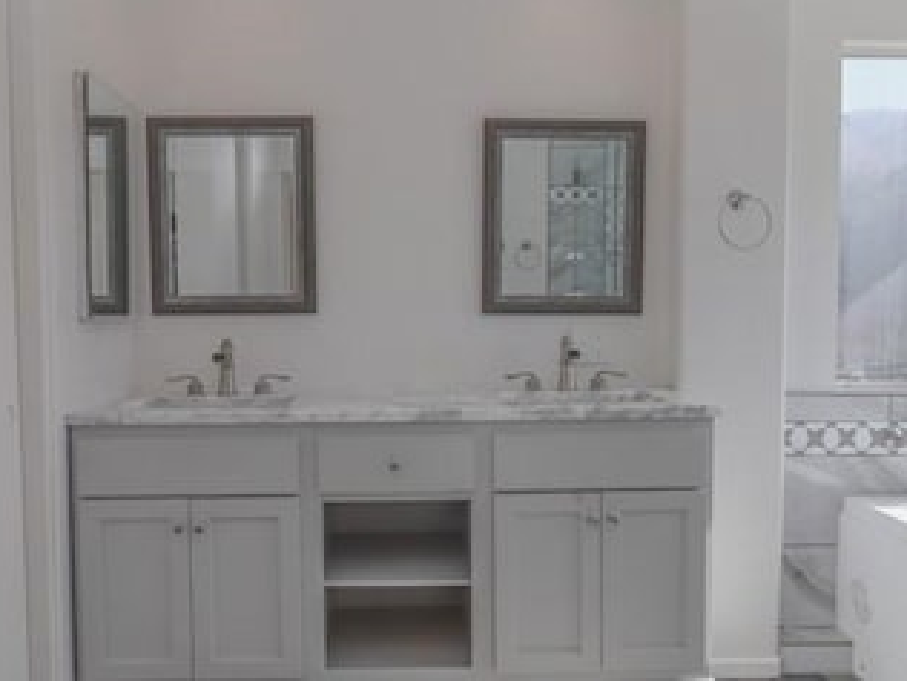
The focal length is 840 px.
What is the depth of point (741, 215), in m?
2.69
